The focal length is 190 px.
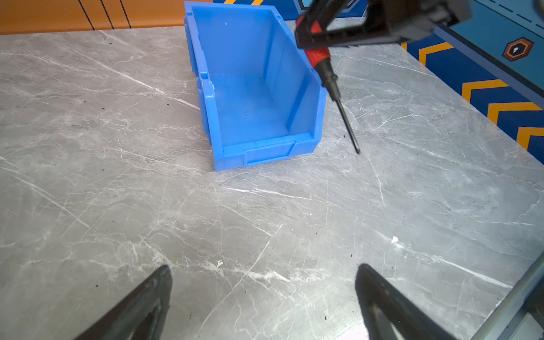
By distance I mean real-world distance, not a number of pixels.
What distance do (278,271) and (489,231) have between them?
35.5cm

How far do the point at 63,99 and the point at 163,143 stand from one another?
0.608 ft

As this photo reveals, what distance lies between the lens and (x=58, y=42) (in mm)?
376

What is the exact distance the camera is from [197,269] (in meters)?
0.22

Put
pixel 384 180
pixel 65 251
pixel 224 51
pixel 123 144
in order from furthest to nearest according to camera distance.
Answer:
pixel 224 51, pixel 384 180, pixel 123 144, pixel 65 251

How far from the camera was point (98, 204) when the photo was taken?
0.24 m

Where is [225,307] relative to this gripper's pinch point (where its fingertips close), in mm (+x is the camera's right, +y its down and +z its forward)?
(-45, 92, 112)

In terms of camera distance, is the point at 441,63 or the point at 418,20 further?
the point at 441,63

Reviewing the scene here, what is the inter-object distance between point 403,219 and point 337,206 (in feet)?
0.36

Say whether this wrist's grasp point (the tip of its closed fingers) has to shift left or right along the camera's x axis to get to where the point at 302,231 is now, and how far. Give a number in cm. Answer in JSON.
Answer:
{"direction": "right", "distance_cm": 4.8}

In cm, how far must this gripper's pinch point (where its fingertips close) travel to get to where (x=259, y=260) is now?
15.2

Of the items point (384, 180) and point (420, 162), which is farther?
point (420, 162)

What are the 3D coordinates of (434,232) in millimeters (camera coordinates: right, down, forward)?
(256, 94, 292)

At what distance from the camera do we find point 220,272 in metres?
0.22

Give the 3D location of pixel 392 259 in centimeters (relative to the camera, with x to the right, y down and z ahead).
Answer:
(17.1, 11.9, 26.1)

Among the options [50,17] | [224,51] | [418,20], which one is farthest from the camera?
[50,17]

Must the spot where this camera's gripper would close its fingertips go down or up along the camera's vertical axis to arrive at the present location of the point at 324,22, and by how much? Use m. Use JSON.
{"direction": "up", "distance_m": 0.165}

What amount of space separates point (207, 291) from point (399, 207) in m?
0.30

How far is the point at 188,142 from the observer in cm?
30.6

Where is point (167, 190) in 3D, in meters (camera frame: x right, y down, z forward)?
(-0.139, 0.030, 0.262)

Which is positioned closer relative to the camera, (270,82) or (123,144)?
(123,144)

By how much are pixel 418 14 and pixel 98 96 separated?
1.418ft

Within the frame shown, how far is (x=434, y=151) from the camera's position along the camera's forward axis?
1.262ft

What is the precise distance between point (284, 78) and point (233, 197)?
8.14 inches

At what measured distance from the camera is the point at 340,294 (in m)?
0.23

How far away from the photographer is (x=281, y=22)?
31.5cm

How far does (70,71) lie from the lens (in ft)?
1.13
